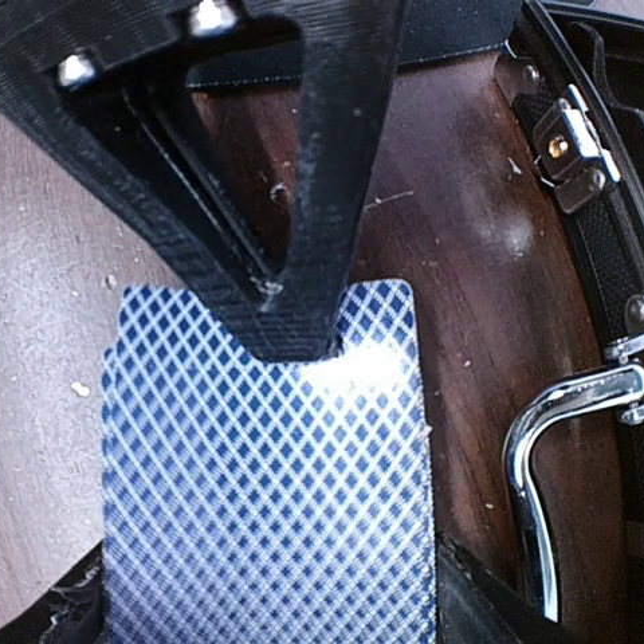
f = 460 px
Question: fingertips to the blue diamond-backed deck, full move in tool frame pls
Answer: 0.1 cm left, 2.6 cm up and 0.3 cm back, gripper frame.

